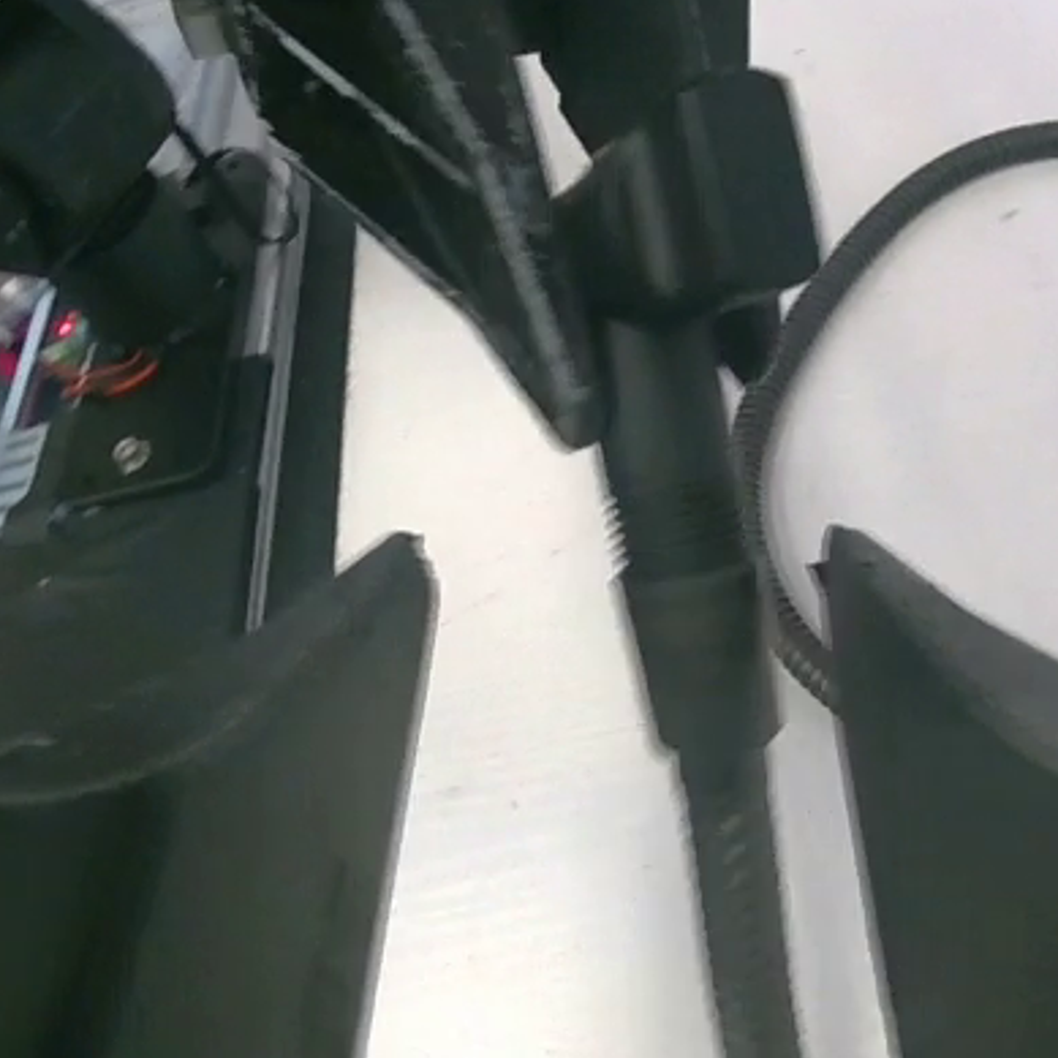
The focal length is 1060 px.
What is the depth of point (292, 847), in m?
0.089
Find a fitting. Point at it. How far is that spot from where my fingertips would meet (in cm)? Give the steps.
Where the fingertips would meet: pixel (629, 559), depth ≈ 14.9 cm
Fitting: pixel (705, 205), depth ≈ 12.0 cm
Forward = object depth - fingertip depth = 12.0 - 14.9 = -2.9 cm
Right of the fingertips ≈ 0.9 cm
Down from the fingertips ≈ -4.3 cm
Straight-line distance = sqrt(forward^2 + right^2 + down^2) = sqrt((-2.9)^2 + 0.9^2 + (-4.3)^2) = 5.3 cm
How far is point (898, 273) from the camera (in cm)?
40.5
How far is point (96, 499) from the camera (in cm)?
41.2
